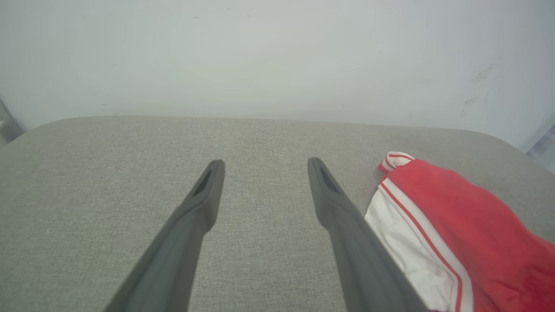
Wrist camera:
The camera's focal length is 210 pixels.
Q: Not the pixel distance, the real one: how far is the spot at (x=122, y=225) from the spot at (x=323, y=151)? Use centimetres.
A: Around 29.7 cm.
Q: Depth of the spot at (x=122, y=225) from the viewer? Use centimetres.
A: Around 22.6 cm.
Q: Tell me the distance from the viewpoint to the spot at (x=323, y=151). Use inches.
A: Around 14.4 in.
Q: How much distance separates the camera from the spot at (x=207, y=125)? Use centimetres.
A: Around 41.9 cm.
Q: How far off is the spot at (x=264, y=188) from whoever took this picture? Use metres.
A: Around 0.286 m.
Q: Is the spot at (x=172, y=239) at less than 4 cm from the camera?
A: No.
